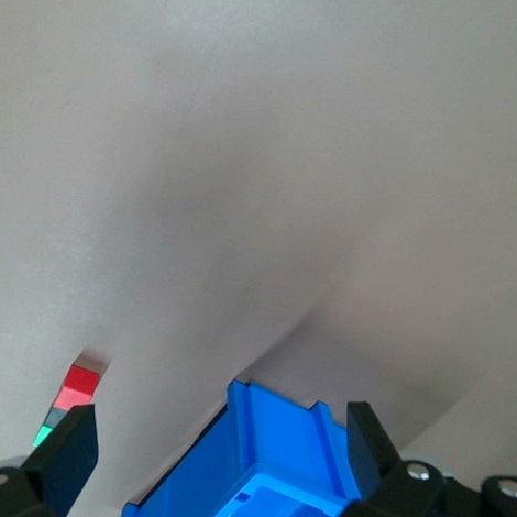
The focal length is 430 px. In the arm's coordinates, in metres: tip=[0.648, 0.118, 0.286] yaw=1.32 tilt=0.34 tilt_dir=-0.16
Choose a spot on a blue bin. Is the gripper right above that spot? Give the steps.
Blue bin: at (271, 457)
Going straight down, the gripper lands at: (226, 187)
Gap right in the image ≈ 0.038 m
Gap up in the image ≈ -0.250 m
Image right, in the arm's axes = (cos(yaw), sin(yaw)) = (cos(1.32), sin(1.32)) = (0.248, 0.969)
Image up, in the arm's axes = (-sin(yaw), cos(yaw)) = (-0.969, 0.248)
Move = gap right * image right + gap up * image up = 0.038 * (0.248, 0.969) + (-0.250) * (-0.969, 0.248) = (0.252, -0.025) m
New position = tip + move = (0.648, 0.118) + (0.252, -0.025) = (0.900, 0.093) m
Distance to move = sqrt(0.252^2 + (-0.025)^2) = 0.253 m
Lined up (within 0.02 m)? 0.253 >= 0.02, so no
